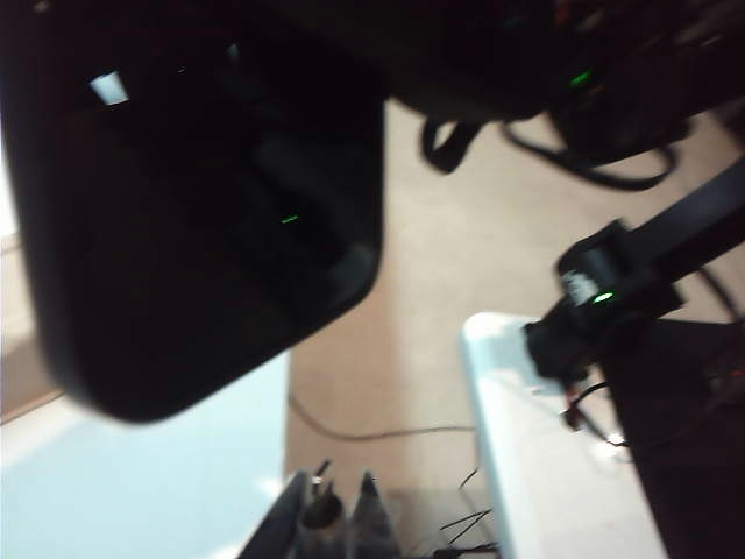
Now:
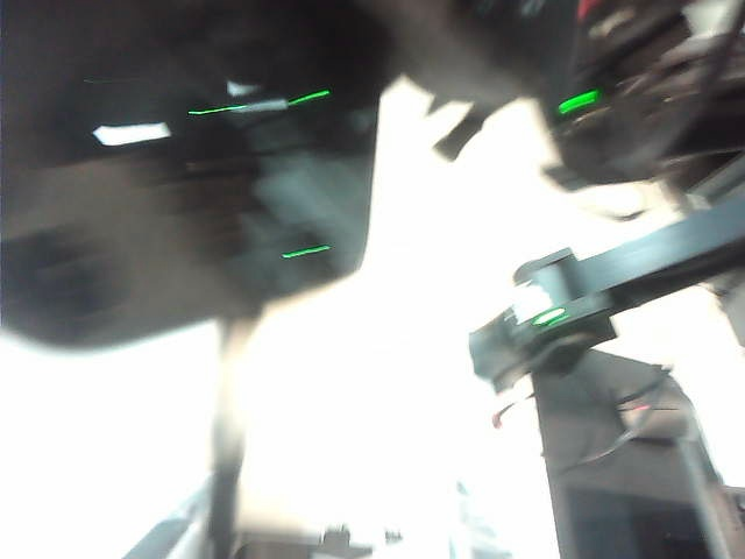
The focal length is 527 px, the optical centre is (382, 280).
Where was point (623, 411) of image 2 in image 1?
[710, 379]
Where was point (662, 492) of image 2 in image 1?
out of view
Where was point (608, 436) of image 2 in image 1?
[698, 408]
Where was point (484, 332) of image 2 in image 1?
[544, 326]
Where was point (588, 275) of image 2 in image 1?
[636, 248]
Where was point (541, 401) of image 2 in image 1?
[618, 383]
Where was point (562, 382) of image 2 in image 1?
[638, 360]
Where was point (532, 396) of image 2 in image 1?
[607, 380]
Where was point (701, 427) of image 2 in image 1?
out of view
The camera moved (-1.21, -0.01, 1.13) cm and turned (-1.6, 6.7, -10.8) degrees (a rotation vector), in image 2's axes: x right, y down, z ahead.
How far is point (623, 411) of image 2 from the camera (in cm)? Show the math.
Match in image 1: (710, 379)
Lens distortion: small
Without the rotation = (710, 379) rotated by (1.6, -6.7, 10.8) degrees = (608, 409)
Shift in x = 608 - 623 = -15 px
Pixels from centre = 608 - 382 = 226 px
Depth = (focal length * move right - pixels from centre * move ahead) / shift = (527 * (-1.21) - 226 * 1.13) / (-15) = (-637.67 - 255.38) / (-15) = -893.05 / (-15) = 59.5 cm
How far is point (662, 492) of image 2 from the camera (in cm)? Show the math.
Match in image 1: out of view, so can't triangulate
Estimated depth ~ 56.5 cm
